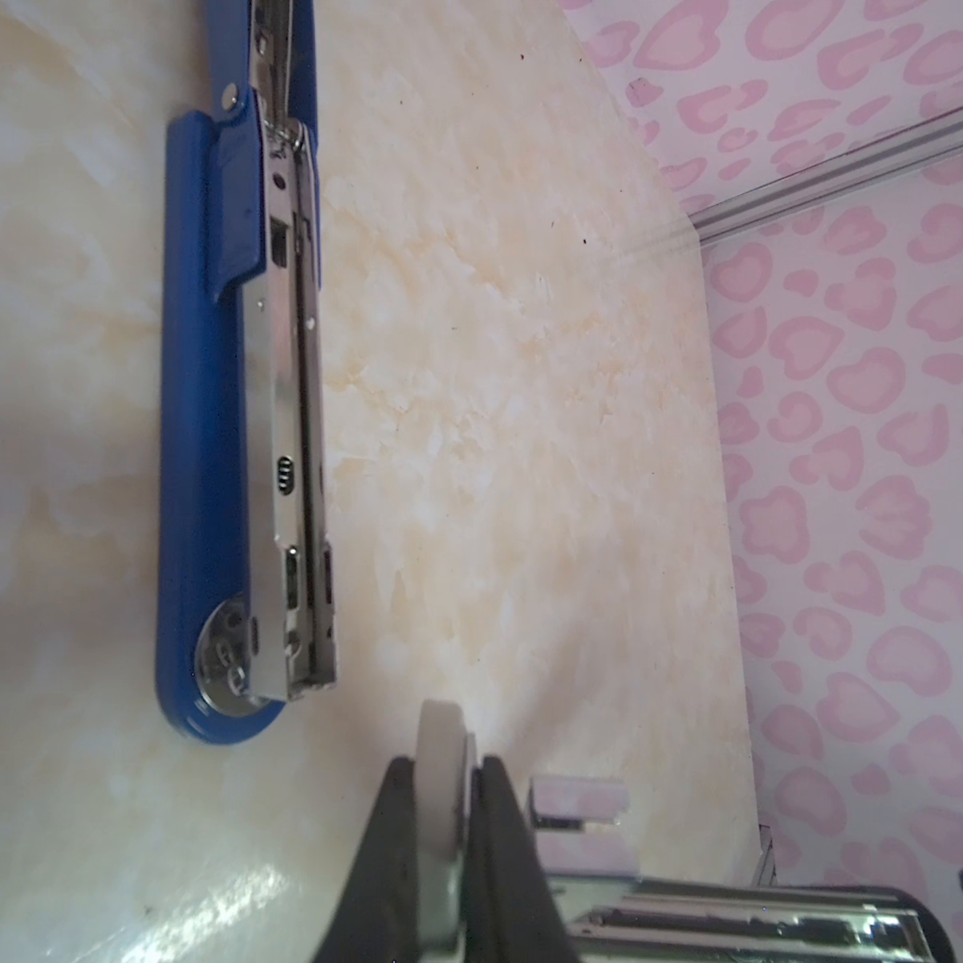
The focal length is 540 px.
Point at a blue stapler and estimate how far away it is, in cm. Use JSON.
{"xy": [245, 566], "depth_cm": 13.0}
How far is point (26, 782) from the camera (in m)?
0.107
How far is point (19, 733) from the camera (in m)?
0.107
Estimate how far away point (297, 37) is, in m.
0.148
